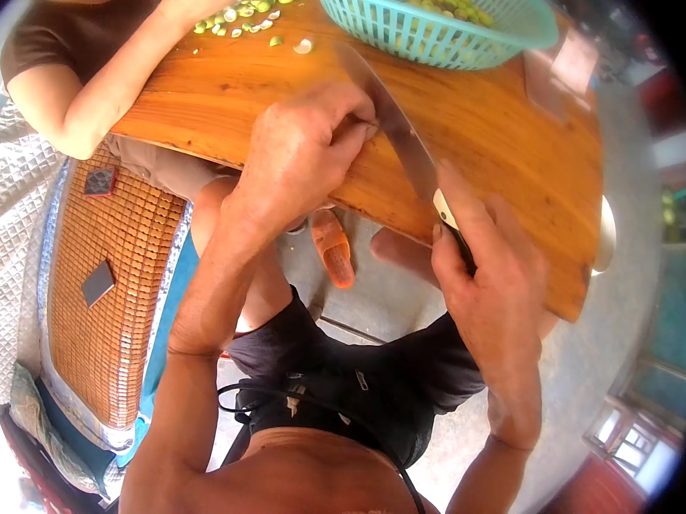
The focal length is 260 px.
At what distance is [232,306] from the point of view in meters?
0.25

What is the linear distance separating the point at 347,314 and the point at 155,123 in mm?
786

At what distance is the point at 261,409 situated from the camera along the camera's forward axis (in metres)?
0.38

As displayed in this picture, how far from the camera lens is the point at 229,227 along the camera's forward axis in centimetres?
18.7

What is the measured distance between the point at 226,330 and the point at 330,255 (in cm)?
59.8

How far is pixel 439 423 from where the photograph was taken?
34.94 inches

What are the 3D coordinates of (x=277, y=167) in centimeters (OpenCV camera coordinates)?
(-4.1, -5.9, 16.1)

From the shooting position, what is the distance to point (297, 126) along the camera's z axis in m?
0.15

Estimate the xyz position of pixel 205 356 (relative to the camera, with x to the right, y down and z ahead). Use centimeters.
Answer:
(-15.5, 11.4, 25.5)

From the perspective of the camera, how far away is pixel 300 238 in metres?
0.87

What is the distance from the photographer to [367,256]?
0.87 metres

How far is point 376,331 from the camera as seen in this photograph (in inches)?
34.33

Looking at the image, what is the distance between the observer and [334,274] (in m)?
0.85

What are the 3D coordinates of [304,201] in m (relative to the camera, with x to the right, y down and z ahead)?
(-0.026, -0.039, 0.182)
